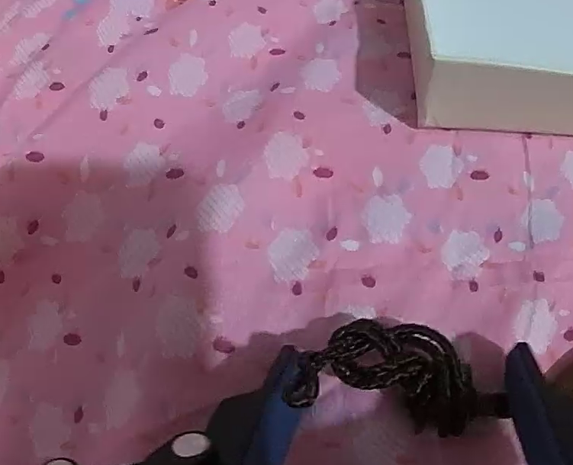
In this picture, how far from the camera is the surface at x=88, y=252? around 14.6 centimetres
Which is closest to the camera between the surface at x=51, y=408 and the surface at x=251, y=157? the surface at x=51, y=408
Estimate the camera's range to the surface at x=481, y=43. around 17.5 centimetres
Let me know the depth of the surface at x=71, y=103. around 15.4 centimetres
